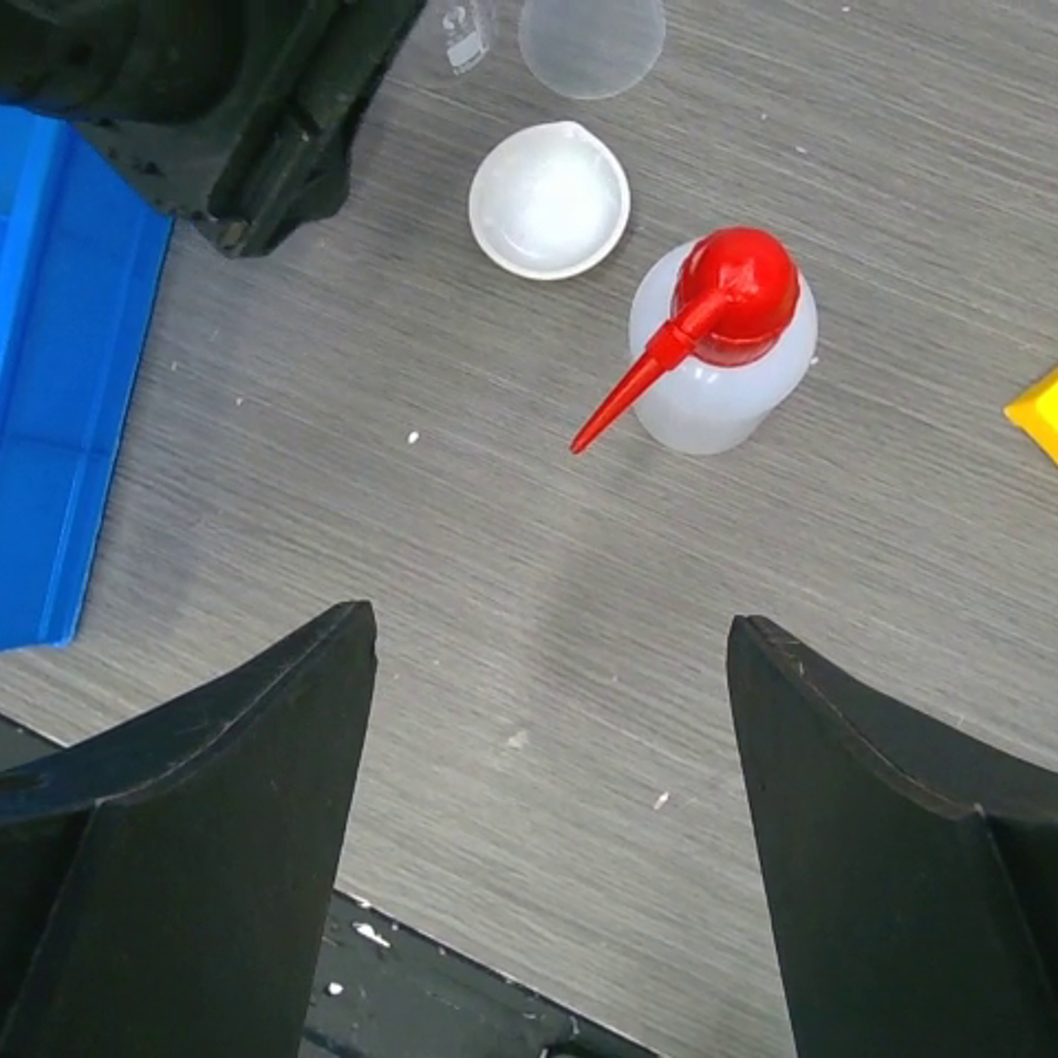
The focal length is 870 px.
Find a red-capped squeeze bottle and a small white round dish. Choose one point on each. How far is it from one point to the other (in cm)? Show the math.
Red-capped squeeze bottle: at (724, 320), depth ≈ 22.4 cm
Small white round dish: at (547, 210), depth ≈ 35.9 cm
Offset in the image plane ≈ 9.2 cm
Depth offset = 35.9 - 22.4 = 13.5 cm
Total distance = sqrt(offset in the image plane^2 + depth offset^2) = sqrt(9.2^2 + 13.5^2) = 16.3 cm
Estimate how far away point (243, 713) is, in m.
0.095
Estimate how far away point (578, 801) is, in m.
0.363
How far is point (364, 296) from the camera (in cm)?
37.8
